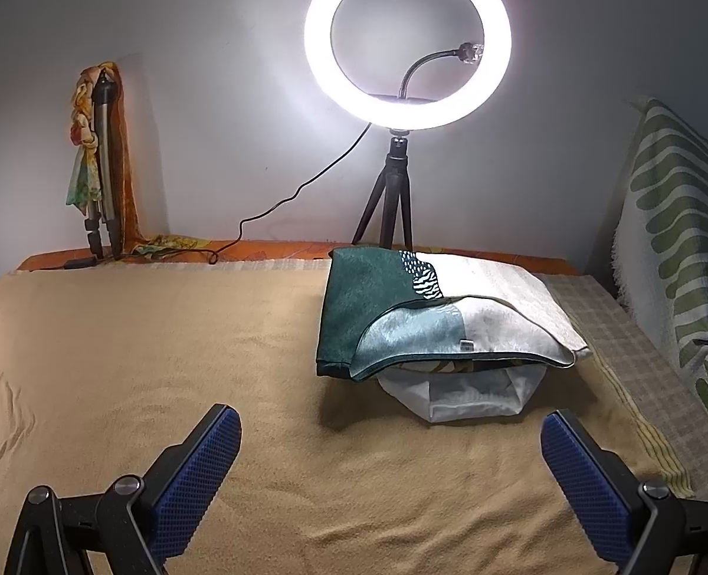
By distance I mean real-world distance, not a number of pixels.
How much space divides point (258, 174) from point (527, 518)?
59.2cm

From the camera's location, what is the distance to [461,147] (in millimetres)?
567

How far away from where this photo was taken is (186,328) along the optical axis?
0.404 metres

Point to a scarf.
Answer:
(89,168)

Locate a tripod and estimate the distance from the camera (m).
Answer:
[407,40], 0.441 m

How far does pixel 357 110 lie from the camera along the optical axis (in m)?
0.452

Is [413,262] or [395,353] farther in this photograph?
[413,262]

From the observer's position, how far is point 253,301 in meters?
0.458

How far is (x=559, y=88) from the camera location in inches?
19.87

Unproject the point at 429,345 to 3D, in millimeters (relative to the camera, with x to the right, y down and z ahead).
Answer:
(73, 55, 345)

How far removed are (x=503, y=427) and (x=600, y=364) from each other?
0.207 meters

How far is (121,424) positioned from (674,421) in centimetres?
65.6

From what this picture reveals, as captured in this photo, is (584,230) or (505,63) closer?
(505,63)

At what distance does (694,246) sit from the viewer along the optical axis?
1.415 feet

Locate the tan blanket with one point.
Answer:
[210, 359]

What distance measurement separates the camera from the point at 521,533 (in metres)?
0.233

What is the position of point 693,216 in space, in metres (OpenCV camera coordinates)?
(0.601, -0.147, 0.436)

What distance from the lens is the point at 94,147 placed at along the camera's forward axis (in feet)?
1.453

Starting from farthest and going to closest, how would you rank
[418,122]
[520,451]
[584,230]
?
[584,230] > [418,122] > [520,451]

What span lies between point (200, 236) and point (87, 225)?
0.725 ft

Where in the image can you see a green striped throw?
(700, 265)
